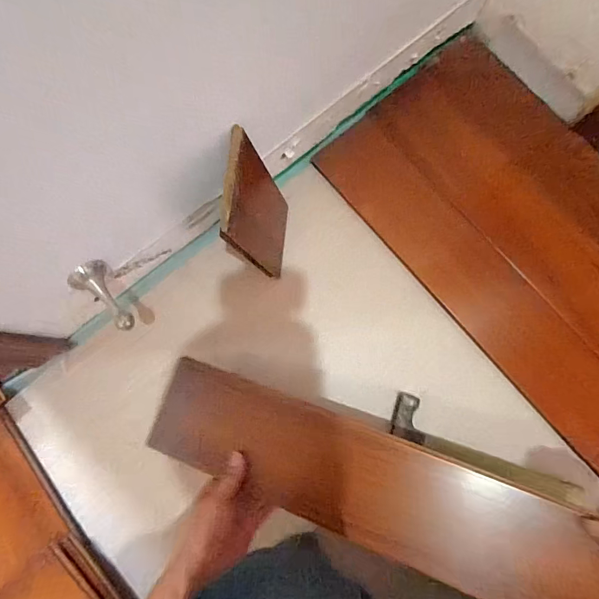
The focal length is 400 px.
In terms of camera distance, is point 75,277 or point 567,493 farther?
point 567,493

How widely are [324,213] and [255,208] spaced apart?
18.6 centimetres

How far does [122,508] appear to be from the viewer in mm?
593

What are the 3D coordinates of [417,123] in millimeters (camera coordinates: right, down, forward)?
(203, -304, 684)

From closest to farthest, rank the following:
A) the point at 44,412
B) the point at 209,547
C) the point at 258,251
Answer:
the point at 209,547 → the point at 258,251 → the point at 44,412

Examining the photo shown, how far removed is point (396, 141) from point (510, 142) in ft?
0.626

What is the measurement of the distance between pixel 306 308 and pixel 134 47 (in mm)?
441

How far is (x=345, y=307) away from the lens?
2.118 feet

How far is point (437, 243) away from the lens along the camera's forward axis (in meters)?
0.648

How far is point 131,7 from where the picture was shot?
517 millimetres

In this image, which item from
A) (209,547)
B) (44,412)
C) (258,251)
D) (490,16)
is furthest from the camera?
(490,16)

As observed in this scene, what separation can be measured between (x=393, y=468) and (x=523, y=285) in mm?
368

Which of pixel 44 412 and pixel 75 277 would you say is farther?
pixel 44 412

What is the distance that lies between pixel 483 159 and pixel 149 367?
0.648 meters

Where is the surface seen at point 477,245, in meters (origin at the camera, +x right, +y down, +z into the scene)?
(0.289, -0.088, 0.642)

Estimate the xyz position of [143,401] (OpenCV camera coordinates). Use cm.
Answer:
(-24.5, 16.0, 62.5)

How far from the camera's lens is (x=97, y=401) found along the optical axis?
619 millimetres

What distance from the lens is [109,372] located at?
621 millimetres

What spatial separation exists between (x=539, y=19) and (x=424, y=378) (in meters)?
0.599

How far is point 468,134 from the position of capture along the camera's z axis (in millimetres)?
679

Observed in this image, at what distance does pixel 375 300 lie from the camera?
0.645 m

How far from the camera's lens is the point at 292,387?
619mm

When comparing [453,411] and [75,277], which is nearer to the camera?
[75,277]
